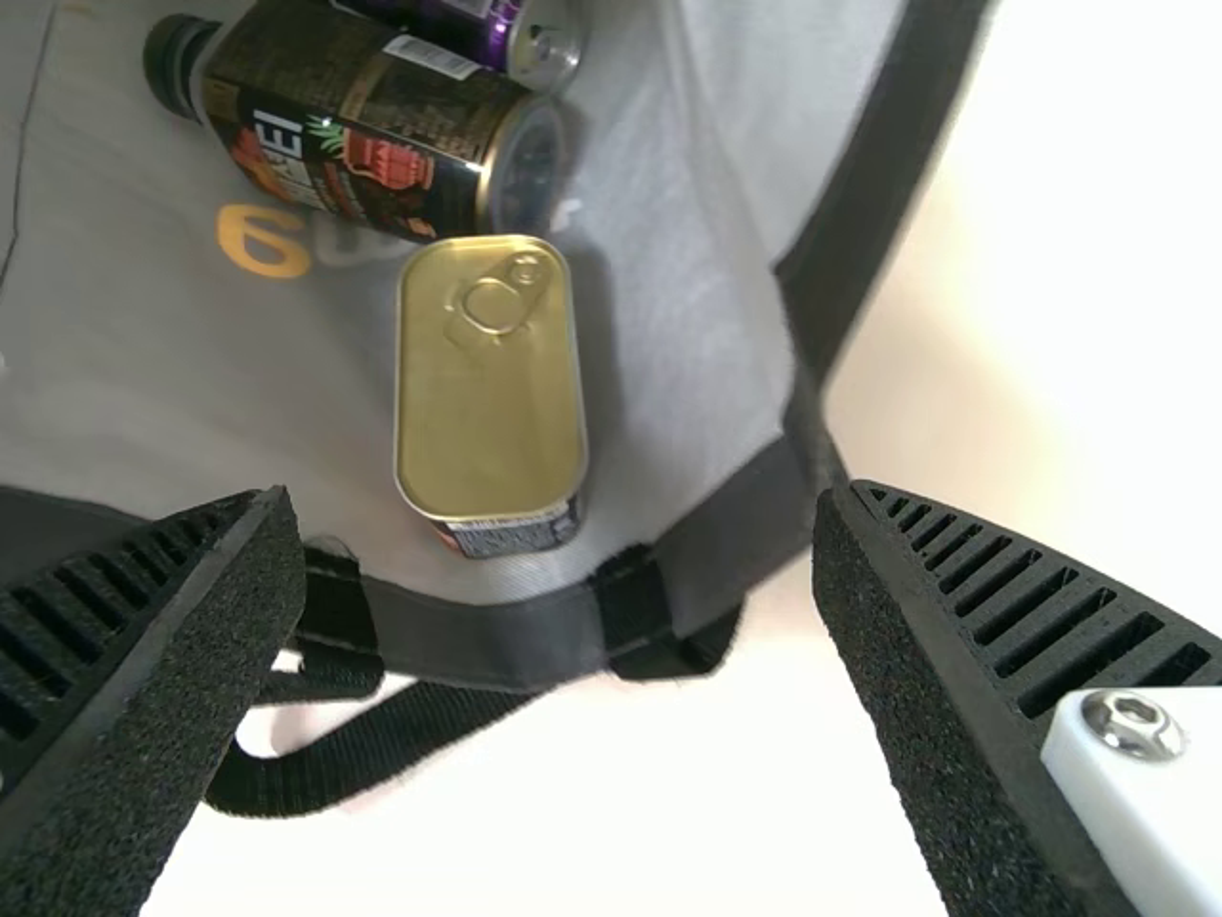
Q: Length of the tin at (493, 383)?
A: 10.7 cm
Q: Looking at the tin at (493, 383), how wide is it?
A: 5.8 cm
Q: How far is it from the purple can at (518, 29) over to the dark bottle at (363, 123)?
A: 7.2 cm
